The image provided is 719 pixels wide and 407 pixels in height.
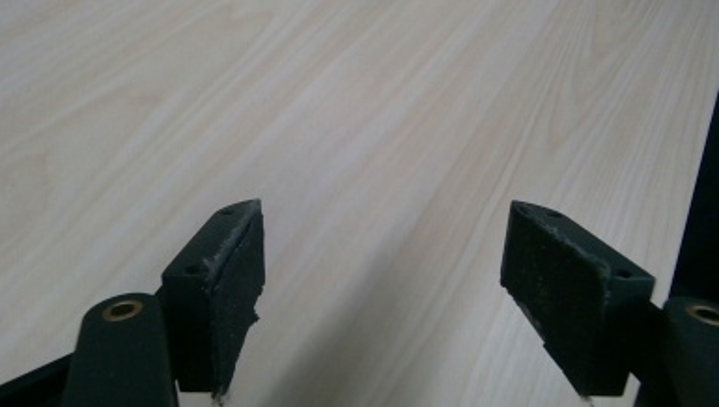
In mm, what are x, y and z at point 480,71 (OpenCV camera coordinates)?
(66, -72, 223)

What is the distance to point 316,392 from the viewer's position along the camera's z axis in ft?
0.461

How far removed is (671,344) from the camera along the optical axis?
0.204 ft

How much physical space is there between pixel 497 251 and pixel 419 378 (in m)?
0.063

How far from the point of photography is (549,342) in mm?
85

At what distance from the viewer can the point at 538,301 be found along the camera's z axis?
0.089 m

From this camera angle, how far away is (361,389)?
14.3cm

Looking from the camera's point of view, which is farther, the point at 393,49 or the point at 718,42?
the point at 718,42

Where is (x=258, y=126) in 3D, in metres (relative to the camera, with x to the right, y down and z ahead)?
(-0.047, -0.036, 0.190)

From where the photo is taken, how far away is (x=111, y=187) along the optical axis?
16.7 cm

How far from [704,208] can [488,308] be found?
0.222 metres

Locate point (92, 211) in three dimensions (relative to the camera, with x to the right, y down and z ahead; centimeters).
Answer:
(-10.8, 0.3, 16.1)

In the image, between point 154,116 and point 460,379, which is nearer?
point 460,379

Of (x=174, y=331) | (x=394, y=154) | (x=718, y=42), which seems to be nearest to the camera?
(x=174, y=331)

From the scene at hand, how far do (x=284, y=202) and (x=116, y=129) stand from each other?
8.5cm

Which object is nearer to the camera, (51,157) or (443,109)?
(51,157)

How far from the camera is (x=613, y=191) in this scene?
0.644 feet

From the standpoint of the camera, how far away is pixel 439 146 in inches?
7.74

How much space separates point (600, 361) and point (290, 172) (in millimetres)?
137

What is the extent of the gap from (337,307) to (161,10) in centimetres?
18.6

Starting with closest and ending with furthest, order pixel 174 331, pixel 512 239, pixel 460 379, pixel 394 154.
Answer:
pixel 174 331
pixel 512 239
pixel 460 379
pixel 394 154

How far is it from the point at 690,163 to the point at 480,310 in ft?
0.476

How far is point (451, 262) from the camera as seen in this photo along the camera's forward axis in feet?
0.555
